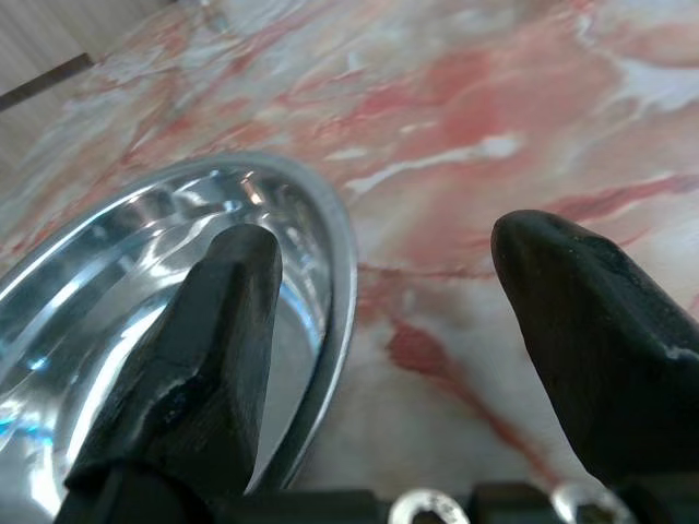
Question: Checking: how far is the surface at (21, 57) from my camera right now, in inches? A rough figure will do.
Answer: Approx. 32 inches.

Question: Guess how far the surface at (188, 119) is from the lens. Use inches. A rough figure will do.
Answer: Approx. 14 inches.

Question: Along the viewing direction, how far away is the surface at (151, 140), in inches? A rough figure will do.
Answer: Approx. 14 inches.

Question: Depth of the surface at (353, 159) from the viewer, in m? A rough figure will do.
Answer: Approx. 0.21 meters.

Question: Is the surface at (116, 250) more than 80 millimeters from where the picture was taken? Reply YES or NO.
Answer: YES.

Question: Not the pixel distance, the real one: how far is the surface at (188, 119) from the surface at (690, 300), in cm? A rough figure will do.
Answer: Approx. 34 centimeters.

